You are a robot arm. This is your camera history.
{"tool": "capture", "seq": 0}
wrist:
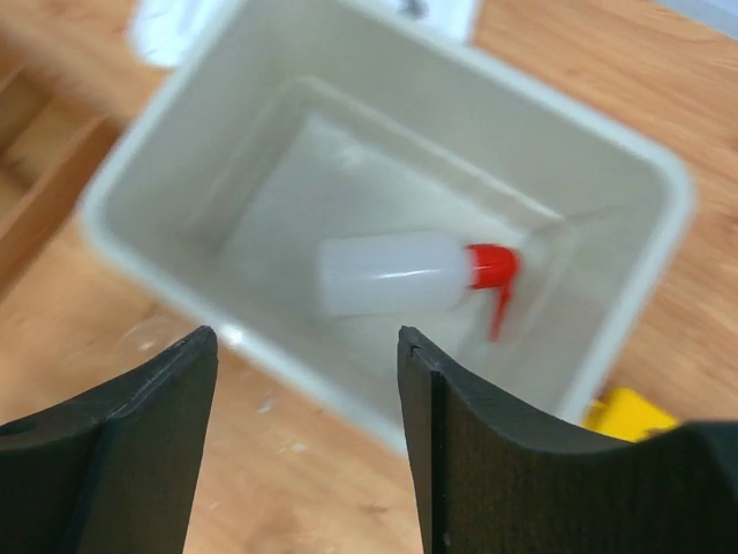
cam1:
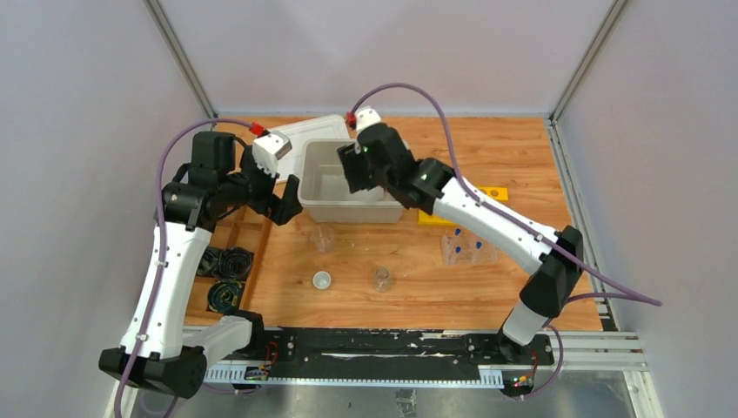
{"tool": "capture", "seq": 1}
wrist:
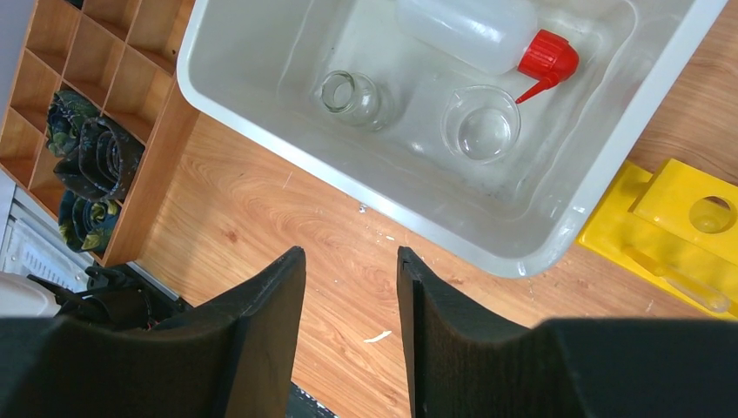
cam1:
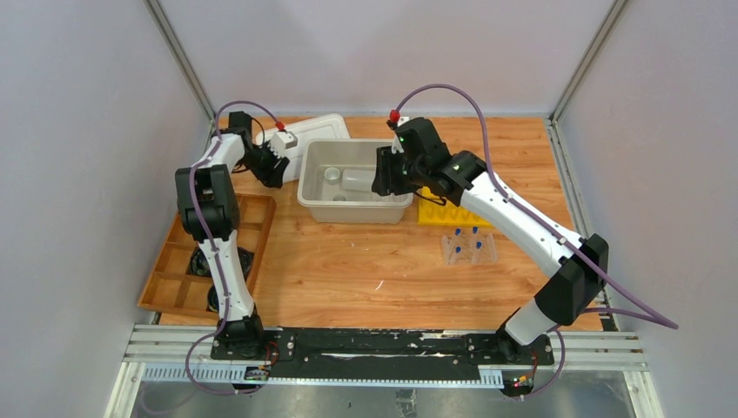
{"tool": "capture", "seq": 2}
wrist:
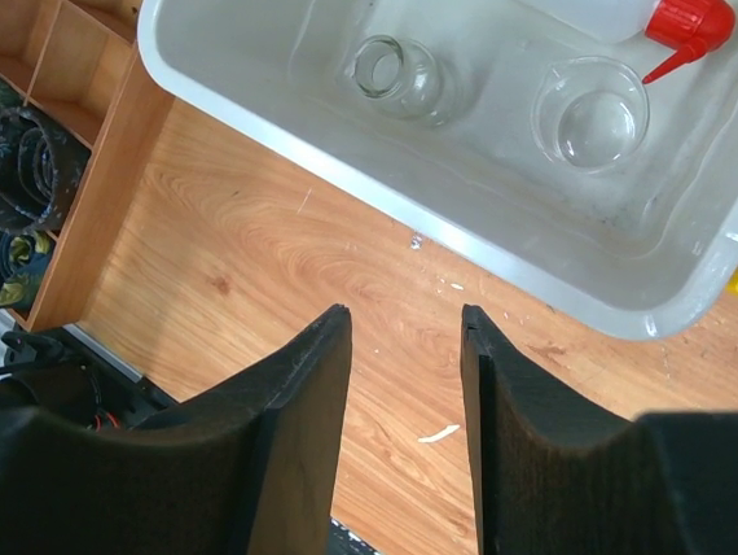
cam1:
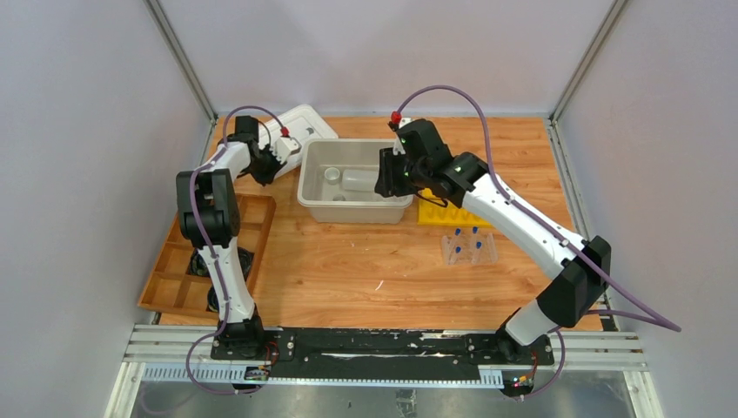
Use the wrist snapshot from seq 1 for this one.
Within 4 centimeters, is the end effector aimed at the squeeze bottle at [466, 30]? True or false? false
